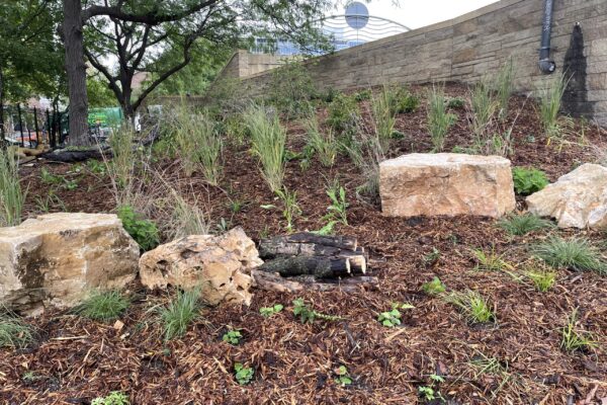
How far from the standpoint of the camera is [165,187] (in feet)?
11.6

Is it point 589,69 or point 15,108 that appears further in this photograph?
point 15,108

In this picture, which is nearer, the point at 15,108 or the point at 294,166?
the point at 294,166

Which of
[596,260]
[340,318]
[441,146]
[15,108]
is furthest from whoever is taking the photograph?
[15,108]

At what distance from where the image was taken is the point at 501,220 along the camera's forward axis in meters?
2.94

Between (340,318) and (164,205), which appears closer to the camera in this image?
(340,318)

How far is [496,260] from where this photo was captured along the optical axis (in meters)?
2.38

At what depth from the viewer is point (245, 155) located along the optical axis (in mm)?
4625

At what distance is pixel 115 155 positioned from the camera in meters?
3.91

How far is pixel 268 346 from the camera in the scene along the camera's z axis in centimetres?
182

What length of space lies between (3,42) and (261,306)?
1002 centimetres

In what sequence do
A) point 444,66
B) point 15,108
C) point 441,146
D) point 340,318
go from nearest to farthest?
point 340,318 < point 441,146 < point 444,66 < point 15,108

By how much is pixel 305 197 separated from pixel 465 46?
201 inches

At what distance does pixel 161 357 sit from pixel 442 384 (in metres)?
1.13

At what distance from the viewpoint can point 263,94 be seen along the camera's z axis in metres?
9.70

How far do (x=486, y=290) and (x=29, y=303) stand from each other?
2.22 metres

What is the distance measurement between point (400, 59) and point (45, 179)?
21.5 ft

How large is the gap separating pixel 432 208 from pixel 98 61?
13245 mm

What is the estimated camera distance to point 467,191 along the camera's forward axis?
3021 millimetres

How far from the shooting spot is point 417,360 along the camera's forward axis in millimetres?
1726

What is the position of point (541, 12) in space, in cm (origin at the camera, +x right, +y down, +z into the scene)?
(312, -249, 568)

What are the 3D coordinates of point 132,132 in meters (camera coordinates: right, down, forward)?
(-1.62, -0.67, 4.11)

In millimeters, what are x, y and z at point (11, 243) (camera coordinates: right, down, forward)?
(-1327, 186, 1972)
